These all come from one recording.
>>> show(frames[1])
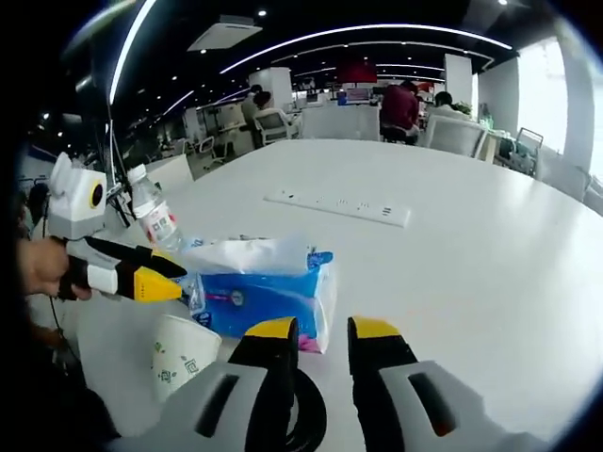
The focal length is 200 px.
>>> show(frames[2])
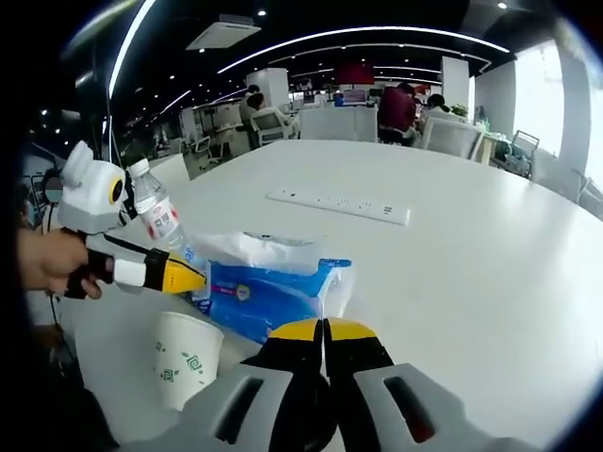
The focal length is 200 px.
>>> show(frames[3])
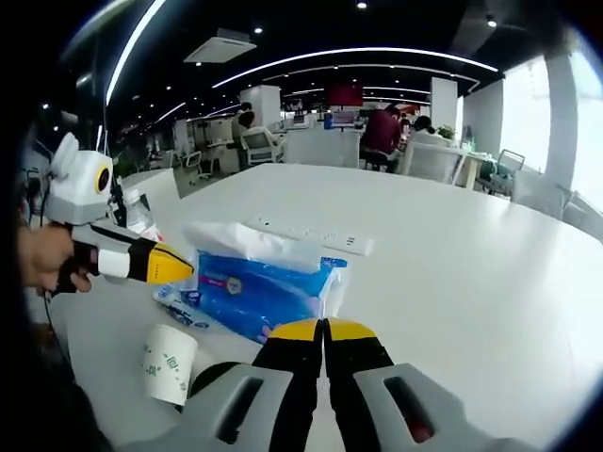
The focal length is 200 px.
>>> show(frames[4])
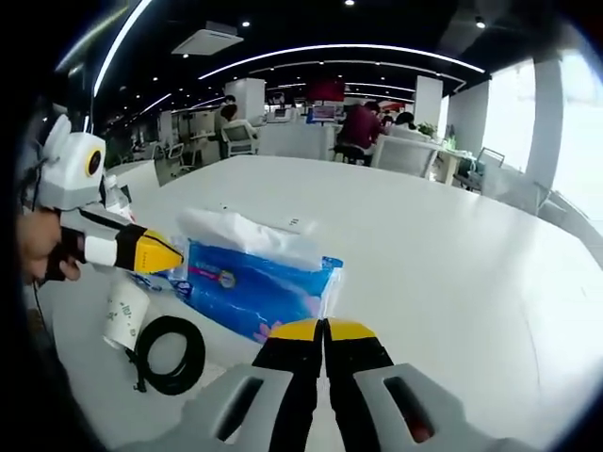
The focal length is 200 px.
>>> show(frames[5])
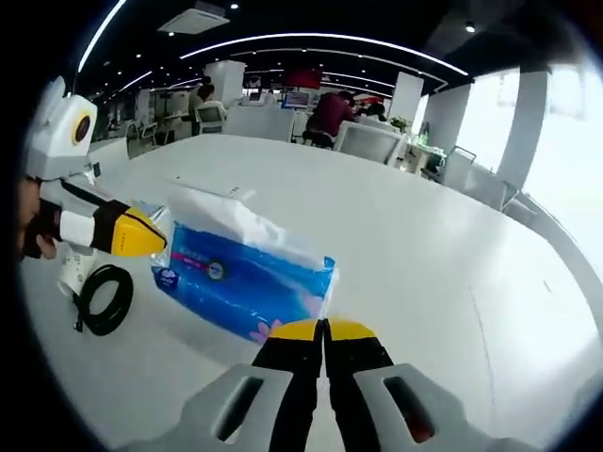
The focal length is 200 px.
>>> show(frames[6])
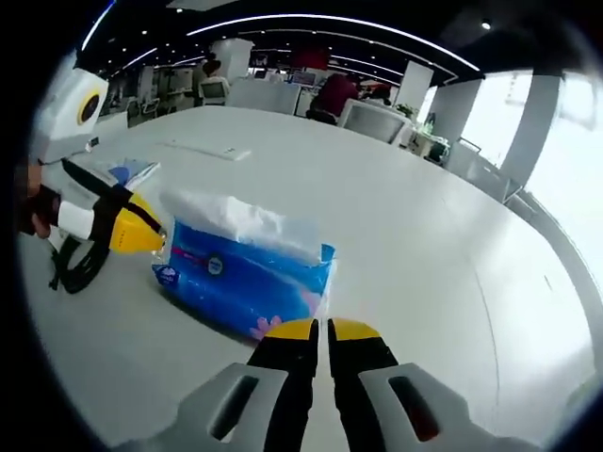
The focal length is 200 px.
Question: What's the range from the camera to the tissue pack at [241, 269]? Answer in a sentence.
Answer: The tissue pack at [241, 269] has a depth from the camera of 0.125 metres.

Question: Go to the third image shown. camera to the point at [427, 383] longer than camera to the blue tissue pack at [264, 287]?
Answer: no

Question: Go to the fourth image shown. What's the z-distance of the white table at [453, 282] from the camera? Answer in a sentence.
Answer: From where the picture was taken, the white table at [453, 282] is about 0.285 metres away.

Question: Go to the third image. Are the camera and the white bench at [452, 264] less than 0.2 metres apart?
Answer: no

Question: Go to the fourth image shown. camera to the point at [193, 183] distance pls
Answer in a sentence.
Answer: The point at [193, 183] has a depth from the camera of 0.671 metres.

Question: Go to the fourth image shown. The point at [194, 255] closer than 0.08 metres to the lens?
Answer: no

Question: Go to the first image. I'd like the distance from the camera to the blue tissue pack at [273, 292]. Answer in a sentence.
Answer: The picture puts the blue tissue pack at [273, 292] at a depth of 0.150 metres.

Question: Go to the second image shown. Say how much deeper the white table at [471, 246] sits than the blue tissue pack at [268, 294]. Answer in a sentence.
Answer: Taking the blue tissue pack at [268, 294] as the reference, the white table at [471, 246] is farther away by 0.106 metres.

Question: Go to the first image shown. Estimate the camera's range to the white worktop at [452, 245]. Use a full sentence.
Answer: The distance from the camera to the white worktop at [452, 245] comes out to 0.265 metres.

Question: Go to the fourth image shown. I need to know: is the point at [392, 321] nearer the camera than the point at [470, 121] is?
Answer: yes

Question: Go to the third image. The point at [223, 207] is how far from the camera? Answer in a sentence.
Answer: The estimated depth of the point at [223, 207] from the camera is 0.577 metres.

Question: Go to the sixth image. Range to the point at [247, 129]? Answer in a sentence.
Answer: As far as I can tell, the point at [247, 129] is 0.548 metres from the camera.

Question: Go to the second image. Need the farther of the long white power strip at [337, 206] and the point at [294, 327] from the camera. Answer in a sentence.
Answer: Of the long white power strip at [337, 206] and the point at [294, 327], the one sitting further away is the long white power strip at [337, 206].

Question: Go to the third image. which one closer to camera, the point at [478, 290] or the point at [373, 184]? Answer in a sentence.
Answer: Between the point at [478, 290] and the point at [373, 184], the one more in the foreground is the point at [478, 290].

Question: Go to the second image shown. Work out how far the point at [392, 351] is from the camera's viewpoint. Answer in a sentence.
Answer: Seen from the camera, the point at [392, 351] lies at a depth of 0.161 metres.

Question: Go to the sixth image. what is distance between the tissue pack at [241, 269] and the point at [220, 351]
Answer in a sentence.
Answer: A string stretched from the tissue pack at [241, 269] to the point at [220, 351] would measure 0.070 metres.

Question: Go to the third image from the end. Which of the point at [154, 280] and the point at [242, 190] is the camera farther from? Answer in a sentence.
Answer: Of the point at [154, 280] and the point at [242, 190], the one sitting further away is the point at [242, 190].

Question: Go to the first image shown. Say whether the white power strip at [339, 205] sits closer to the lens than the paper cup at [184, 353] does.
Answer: no

